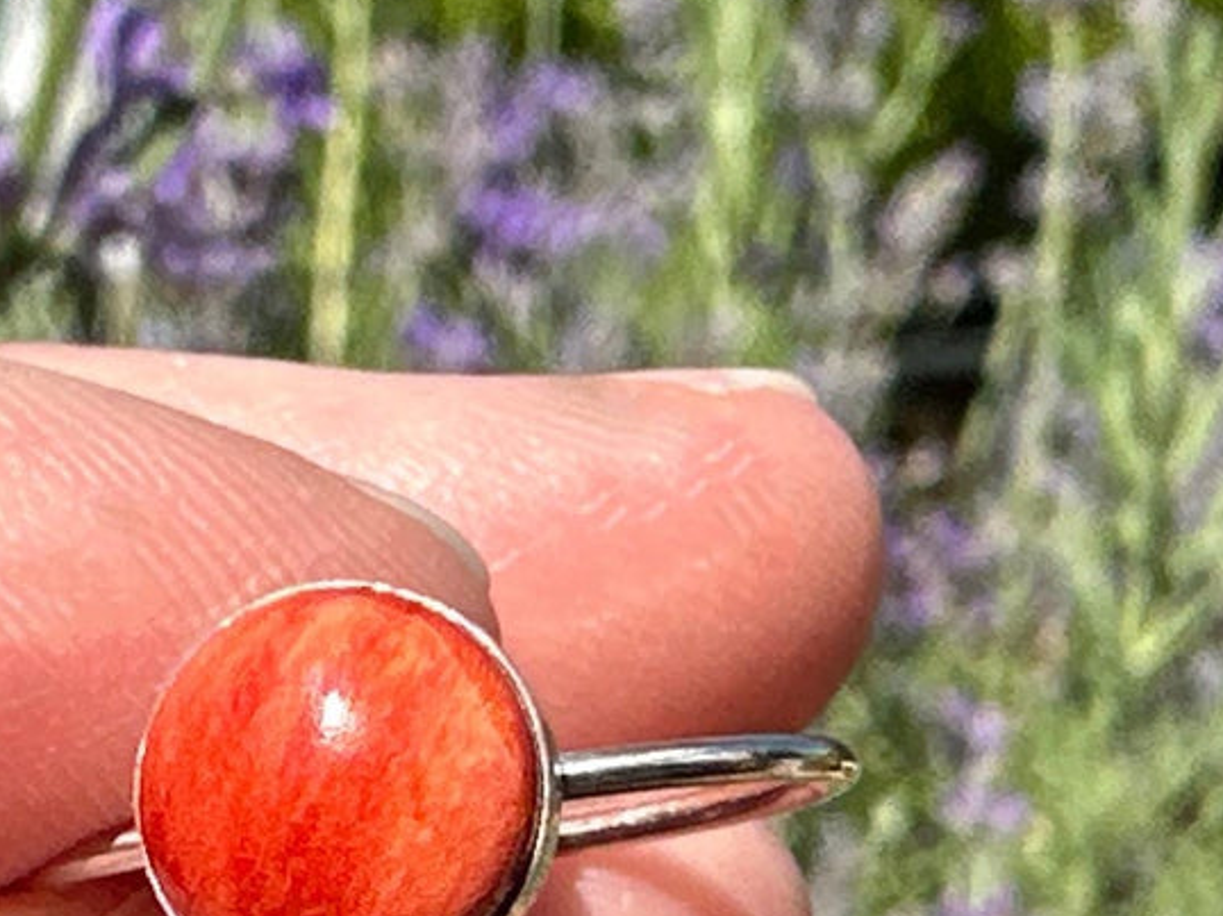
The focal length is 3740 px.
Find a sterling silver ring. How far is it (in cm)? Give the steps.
Position in the image: (387, 794)
Edges: (35, 876), (851, 764)
Size in pixels = √((851 - 35)² + (876 - 764)²) = 824 px
Physical size ≈ 1.8 cm
Depth = focal length × physical size / size in pixels = 3740 × 1.8 / 824 = 8.2 cm
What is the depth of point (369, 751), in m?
0.082
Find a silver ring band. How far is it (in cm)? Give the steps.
Position in the image: (610, 798)
Edges: (28, 878), (853, 760)
Size in pixels = √((853 - 28)² + (878 - 760)²) = 833 px
Physical size ≈ 2.1 cm
Depth = focal length × physical size / size in pixels = 3740 × 2.1 / 833 = 9.4 cm
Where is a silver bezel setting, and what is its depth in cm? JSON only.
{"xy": [519, 871], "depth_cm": 8.2}
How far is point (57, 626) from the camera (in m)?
0.093
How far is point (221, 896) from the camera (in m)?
0.083
